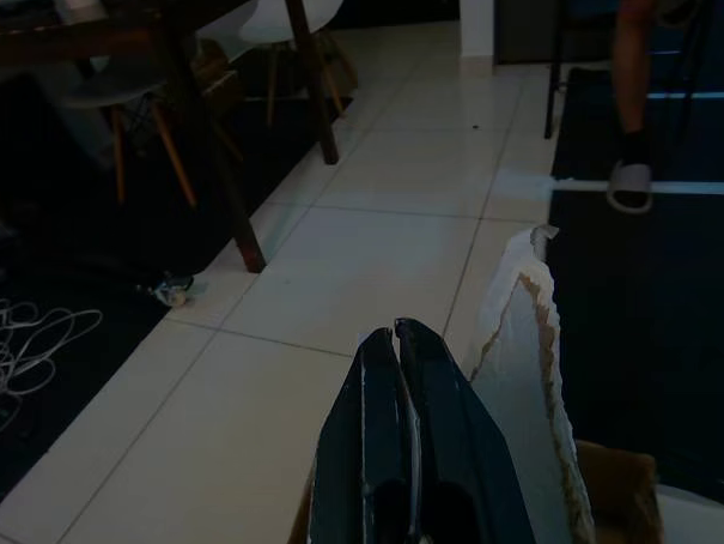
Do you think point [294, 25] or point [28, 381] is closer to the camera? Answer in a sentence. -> Of point [294, 25] and point [28, 381], the camera is closer to point [28, 381].
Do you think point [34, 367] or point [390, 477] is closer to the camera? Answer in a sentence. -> Of point [34, 367] and point [390, 477], the camera is closer to point [390, 477].
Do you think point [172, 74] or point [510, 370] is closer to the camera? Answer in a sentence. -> Of point [172, 74] and point [510, 370], the camera is closer to point [510, 370].
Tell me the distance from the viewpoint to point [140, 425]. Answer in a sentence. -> From the lens, point [140, 425] is about 39.7in away.
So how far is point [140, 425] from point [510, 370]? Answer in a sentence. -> A straight line from point [140, 425] to point [510, 370] would be 42.0in long.
